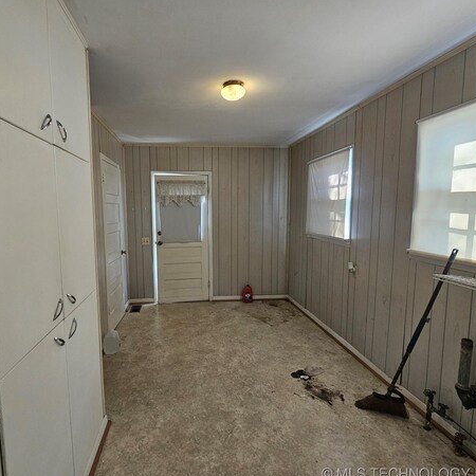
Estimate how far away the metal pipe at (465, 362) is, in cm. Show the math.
Edges: (467, 337), (463, 386)
True span ≈ 28.3 cm
Apparent span = √((467 - 463)² + (386 - 337)²) = 49 px
Focal length ≈ 270 px
Depth = focal length · true span / apparent span = 270 · 28.3 / 49 = 155.9 cm
